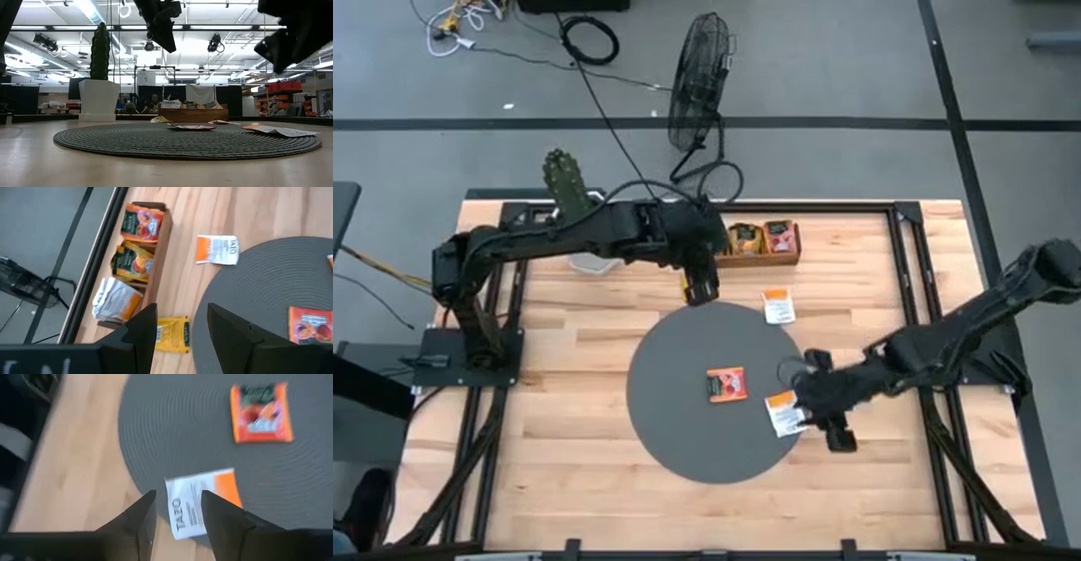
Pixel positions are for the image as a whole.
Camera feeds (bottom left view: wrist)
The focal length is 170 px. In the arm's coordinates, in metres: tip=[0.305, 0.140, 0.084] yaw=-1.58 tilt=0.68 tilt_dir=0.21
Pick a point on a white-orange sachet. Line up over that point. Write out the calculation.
White-orange sachet: pixel (189, 502)
Going straight down, the gripper lands at: (187, 507)
Offset right in the picture ≈ 0.003 m
Offset up in the picture ≈ 0.005 m
Picture right, in the arm's axes = (cos(yaw), sin(yaw)) = (cos(-1.58), sin(-1.58)) = (-0.009, -1.000)
Picture up, in the arm's axes = (-sin(yaw), cos(yaw)) = (1.000, -0.009)
Move = offset right * picture right + offset up * picture up = 0.003 * (-0.009, -1.000) + 0.005 * (1.000, -0.009) = (0.005, -0.003) m
Target = tip + move = (0.305, 0.140) + (0.005, -0.003) = (0.310, 0.137) m
Length of the move = sqrt(0.005^2 + (-0.003)^2) = 0.006 m
Already lined up (within 0.02 m)? 0.006 < 0.02, so yes
